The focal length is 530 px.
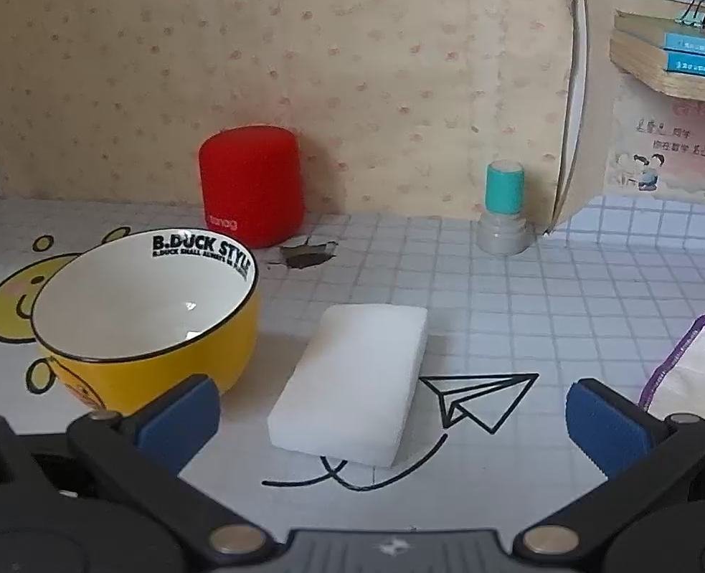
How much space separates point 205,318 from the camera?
289 millimetres

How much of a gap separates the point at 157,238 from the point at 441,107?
8.96 inches

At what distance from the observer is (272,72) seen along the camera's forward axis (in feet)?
1.292

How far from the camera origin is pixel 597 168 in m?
0.357

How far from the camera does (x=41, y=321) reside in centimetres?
22.6

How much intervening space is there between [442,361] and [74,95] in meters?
0.414

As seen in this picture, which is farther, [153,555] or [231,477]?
[231,477]

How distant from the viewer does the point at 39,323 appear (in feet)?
0.729

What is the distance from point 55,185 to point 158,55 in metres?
0.205

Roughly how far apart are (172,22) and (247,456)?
1.122 feet

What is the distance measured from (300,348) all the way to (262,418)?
0.058 meters

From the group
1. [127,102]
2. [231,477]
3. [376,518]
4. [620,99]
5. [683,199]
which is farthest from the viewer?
[127,102]

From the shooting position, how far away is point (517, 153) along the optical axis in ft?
1.271

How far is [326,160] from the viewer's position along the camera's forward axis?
43.0 centimetres

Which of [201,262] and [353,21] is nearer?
[201,262]

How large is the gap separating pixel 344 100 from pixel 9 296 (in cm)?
30.7

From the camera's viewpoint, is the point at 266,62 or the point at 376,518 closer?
the point at 376,518

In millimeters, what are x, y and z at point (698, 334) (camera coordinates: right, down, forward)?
(201, 31, 264)

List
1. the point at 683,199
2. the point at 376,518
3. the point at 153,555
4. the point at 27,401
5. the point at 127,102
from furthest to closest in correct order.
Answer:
the point at 127,102
the point at 683,199
the point at 27,401
the point at 376,518
the point at 153,555

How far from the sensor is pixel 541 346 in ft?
0.954

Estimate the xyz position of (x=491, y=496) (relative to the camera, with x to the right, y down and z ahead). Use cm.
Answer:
(5.8, 9.1, 21.1)

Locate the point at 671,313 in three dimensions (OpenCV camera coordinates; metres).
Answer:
(0.208, 0.020, 0.304)

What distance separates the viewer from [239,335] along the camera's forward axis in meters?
0.232
